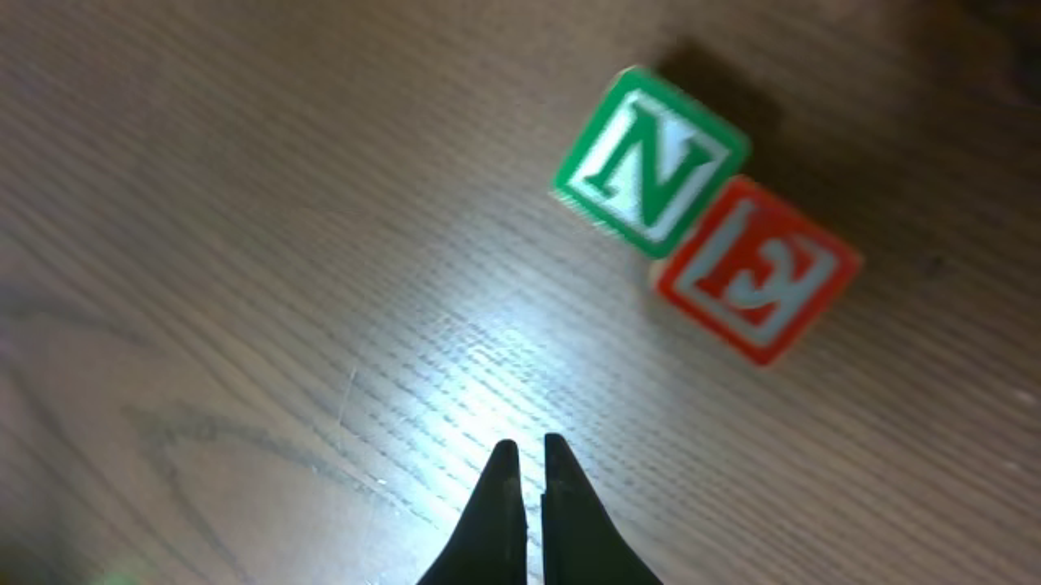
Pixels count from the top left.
The estimated width of the red-faced cube at pixel (760, 270) is 2.9 centimeters.
The green cube at pixel (653, 161) is at a depth of 10.7 centimeters.
A straight line from the green cube at pixel (653, 161) to the red-faced cube at pixel (760, 270) would be 3.1 centimeters long.
The green cube at pixel (653, 161) is approximately 2.9 centimeters in width.
